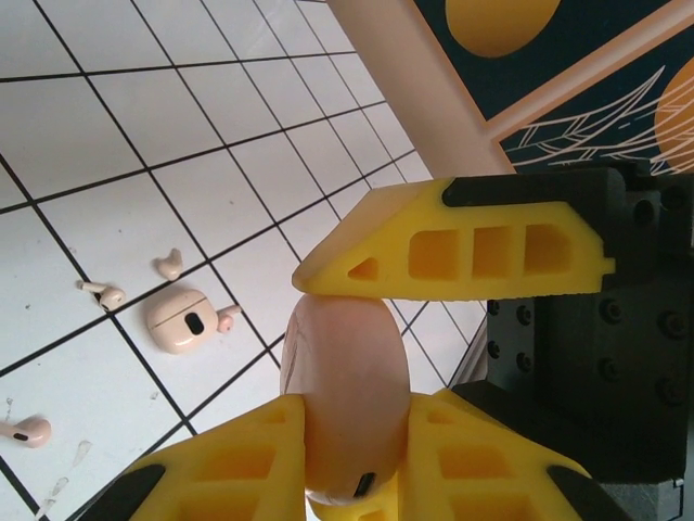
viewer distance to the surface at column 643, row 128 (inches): 25.3
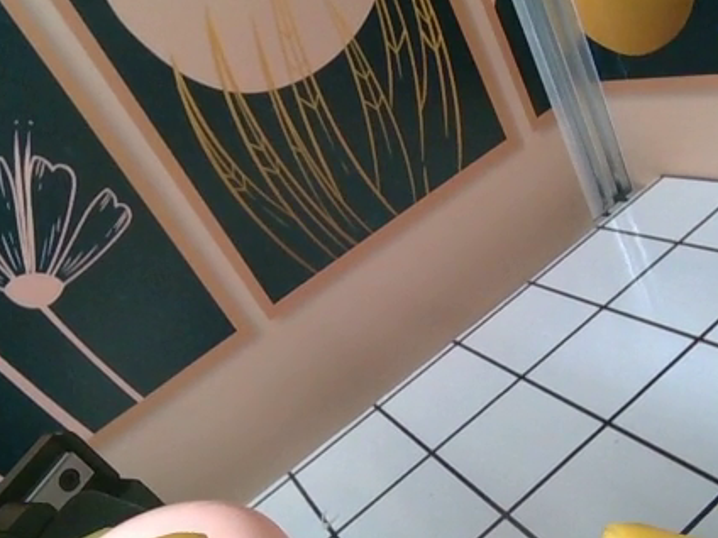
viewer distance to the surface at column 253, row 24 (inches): 23.6
